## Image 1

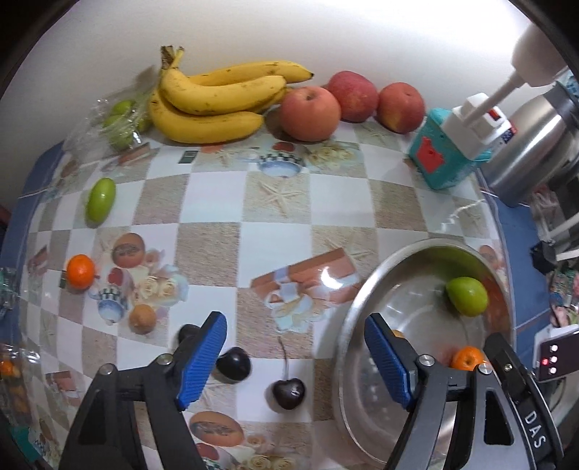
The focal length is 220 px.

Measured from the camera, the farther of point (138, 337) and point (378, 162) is point (378, 162).
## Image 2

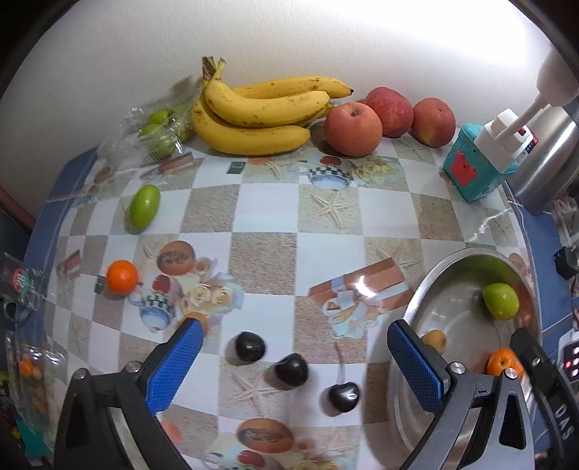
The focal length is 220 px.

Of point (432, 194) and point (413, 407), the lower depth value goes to point (413, 407).
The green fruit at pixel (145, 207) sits 0.21 m from the camera.
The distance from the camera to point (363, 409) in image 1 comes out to 0.16 m.
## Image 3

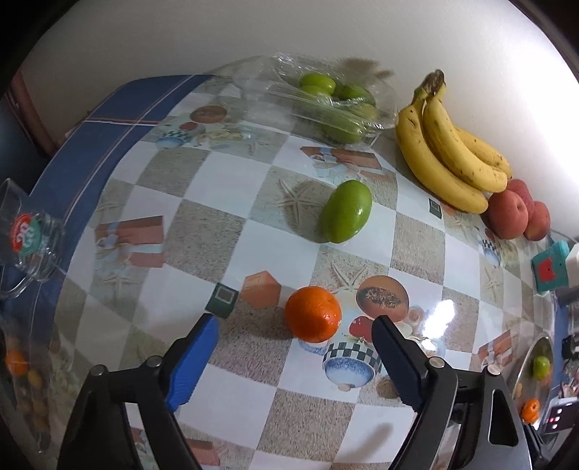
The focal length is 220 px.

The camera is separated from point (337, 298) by 0.18 m.
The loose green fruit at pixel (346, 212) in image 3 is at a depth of 0.17 m.
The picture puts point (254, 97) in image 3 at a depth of 0.21 m.
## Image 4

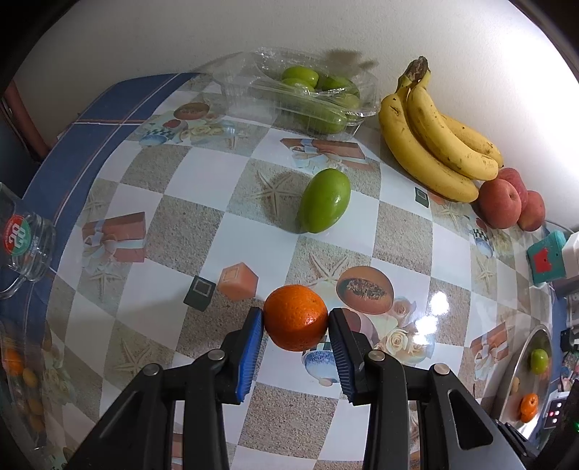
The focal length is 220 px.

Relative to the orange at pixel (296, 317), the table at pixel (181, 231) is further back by 0.07 m.
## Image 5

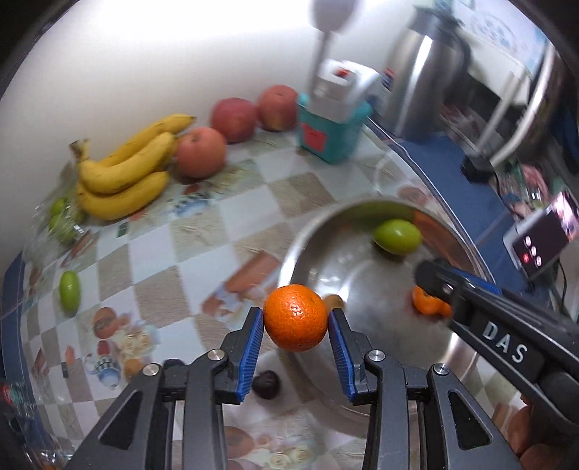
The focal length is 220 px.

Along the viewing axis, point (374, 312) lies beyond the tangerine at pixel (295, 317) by 0.11 m.
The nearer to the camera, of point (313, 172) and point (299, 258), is point (299, 258).
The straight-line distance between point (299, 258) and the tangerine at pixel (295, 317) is 0.10 m.
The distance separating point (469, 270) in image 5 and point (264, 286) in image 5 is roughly 0.24 m.
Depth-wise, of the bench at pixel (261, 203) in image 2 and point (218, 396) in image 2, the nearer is point (218, 396) in image 2.
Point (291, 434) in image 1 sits 0.15 m from the camera.
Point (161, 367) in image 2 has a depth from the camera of 0.07 m.
